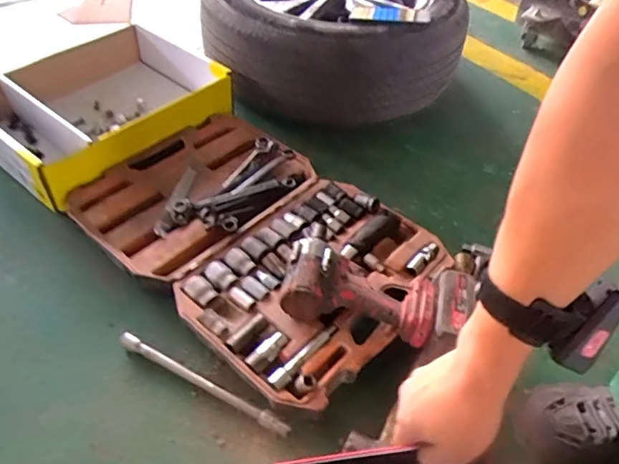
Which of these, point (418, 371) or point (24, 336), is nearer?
point (418, 371)

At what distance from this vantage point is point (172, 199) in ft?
2.725

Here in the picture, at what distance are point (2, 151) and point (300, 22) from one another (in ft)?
1.971

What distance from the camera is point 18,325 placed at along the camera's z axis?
726 mm

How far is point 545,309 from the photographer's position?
0.340m

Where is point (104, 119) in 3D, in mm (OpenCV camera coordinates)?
(-437, -241, 1064)

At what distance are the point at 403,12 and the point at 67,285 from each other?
86.3 cm

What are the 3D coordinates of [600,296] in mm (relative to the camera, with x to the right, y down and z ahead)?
(211, 47, 363)

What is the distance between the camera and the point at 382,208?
0.865 metres

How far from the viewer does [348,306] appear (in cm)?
70.1

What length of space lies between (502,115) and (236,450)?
1.066 m

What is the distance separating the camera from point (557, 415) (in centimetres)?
63.3

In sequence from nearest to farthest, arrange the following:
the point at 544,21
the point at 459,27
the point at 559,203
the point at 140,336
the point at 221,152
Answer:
the point at 559,203 < the point at 140,336 < the point at 221,152 < the point at 459,27 < the point at 544,21

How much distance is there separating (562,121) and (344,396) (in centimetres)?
48.7

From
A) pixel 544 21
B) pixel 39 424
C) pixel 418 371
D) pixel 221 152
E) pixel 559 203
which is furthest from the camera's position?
pixel 544 21

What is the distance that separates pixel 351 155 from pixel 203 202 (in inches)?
12.79

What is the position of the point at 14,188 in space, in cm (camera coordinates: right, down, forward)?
(-53.0, -7.8, 89.5)

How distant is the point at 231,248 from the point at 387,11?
639 millimetres

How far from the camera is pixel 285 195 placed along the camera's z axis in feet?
2.874

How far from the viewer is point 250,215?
0.844m

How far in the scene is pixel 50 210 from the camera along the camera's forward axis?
34.27 inches

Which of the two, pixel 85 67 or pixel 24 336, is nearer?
pixel 24 336
